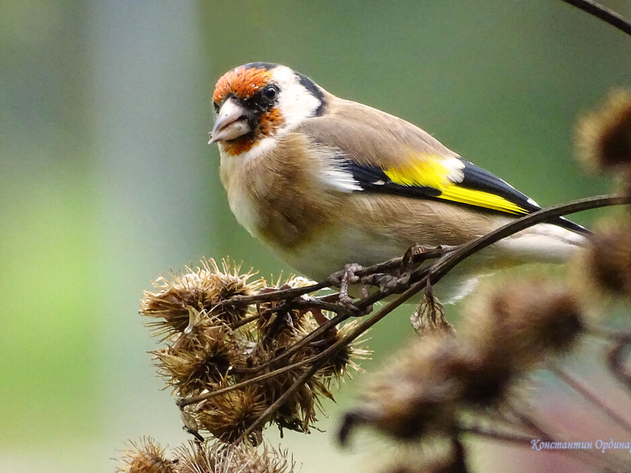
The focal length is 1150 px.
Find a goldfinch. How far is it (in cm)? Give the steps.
Pixel: (361, 184)
Edge pixels: (214, 128), (565, 258)
Size in the image = sqrt((565 - 214)^2 + (258 - 128)^2) = 374 px
Physical size ≈ 10.6 cm
Distance from the camera = focal length * physical size / size in the image = 1150 * 10.6 / 374 = 32.6 cm
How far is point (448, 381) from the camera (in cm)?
20.9
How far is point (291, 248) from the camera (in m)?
0.320
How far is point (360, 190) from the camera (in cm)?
32.0
